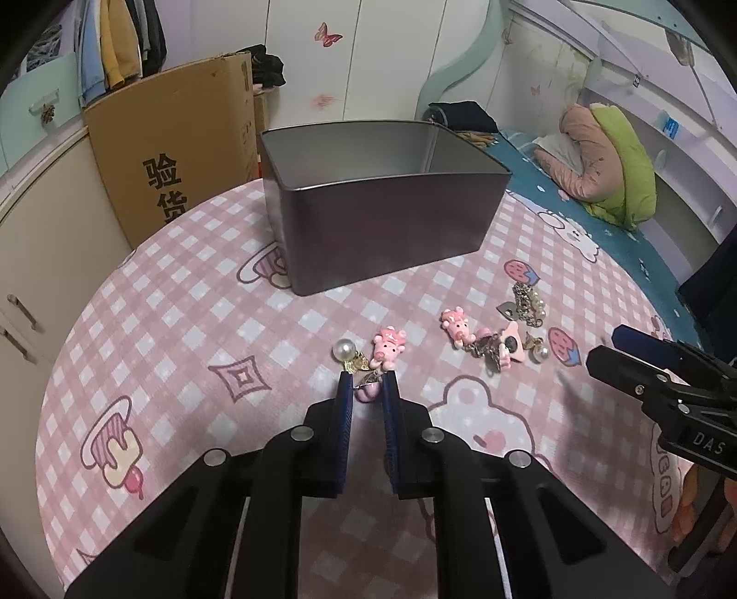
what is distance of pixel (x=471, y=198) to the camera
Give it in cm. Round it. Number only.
15
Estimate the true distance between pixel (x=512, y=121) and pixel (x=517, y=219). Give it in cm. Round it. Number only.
168
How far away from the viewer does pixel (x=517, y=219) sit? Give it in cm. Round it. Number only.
24
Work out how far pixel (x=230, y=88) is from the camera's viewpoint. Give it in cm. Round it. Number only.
46
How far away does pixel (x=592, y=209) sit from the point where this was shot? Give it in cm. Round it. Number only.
99
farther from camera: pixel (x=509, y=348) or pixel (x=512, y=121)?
pixel (x=512, y=121)
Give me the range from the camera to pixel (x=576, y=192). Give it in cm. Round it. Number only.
100
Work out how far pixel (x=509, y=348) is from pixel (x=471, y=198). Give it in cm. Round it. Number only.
9
